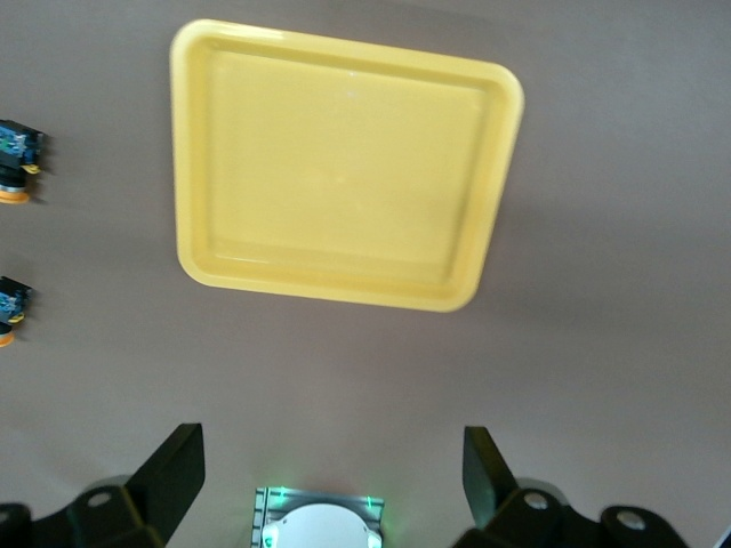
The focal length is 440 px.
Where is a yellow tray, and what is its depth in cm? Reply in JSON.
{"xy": [340, 164], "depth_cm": 47.1}
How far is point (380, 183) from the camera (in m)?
0.480
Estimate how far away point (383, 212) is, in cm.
49.4
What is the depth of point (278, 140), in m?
0.460
